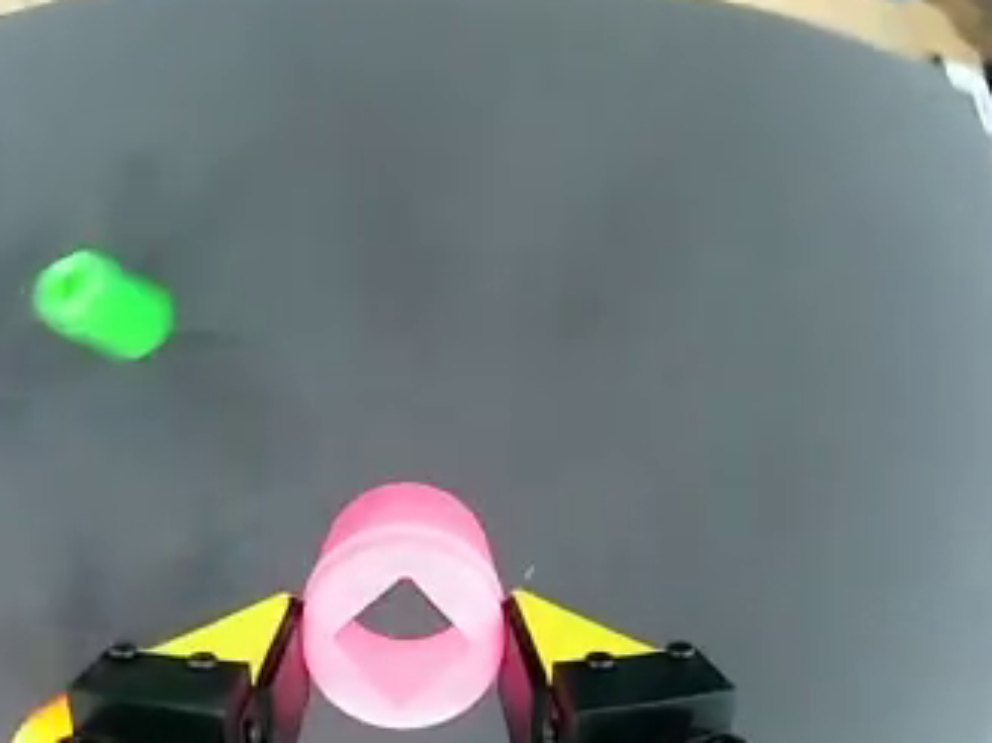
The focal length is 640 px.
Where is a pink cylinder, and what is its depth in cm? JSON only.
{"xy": [404, 529], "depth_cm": 10.7}
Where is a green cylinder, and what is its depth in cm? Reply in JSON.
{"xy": [92, 301], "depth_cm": 18.4}
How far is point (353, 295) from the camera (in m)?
0.237
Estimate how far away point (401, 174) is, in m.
0.244
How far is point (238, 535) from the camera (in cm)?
22.5
